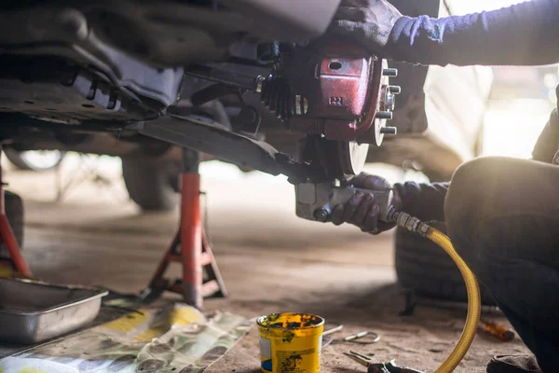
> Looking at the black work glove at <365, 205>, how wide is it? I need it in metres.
I'd estimate 0.12m.
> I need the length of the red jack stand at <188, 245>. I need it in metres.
0.40m.
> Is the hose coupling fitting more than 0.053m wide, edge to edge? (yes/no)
No
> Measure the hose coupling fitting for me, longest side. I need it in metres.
Estimated 0.08m.
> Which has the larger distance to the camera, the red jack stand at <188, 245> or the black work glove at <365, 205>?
the red jack stand
